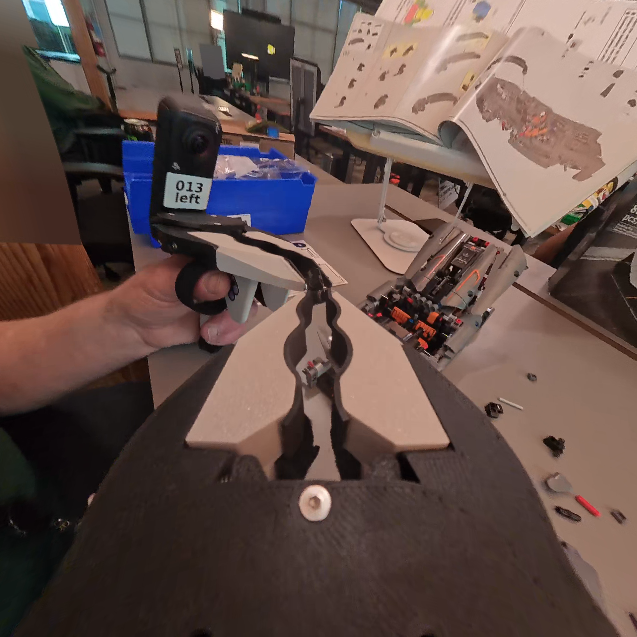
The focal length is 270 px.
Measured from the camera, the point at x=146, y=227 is 39.1 centimeters away.
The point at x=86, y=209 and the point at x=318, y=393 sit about 123.2 centimeters from each other.
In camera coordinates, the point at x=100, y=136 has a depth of 104.7 centimeters.
